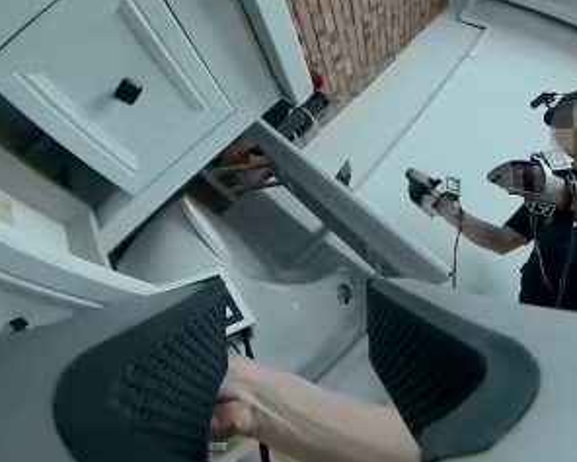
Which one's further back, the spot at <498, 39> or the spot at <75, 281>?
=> Looks like the spot at <498, 39>.
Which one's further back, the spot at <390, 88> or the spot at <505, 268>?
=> Looks like the spot at <390, 88>.
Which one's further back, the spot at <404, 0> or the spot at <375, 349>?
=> Looks like the spot at <404, 0>.
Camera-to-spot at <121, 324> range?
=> Somewhere near 8.4 centimetres.
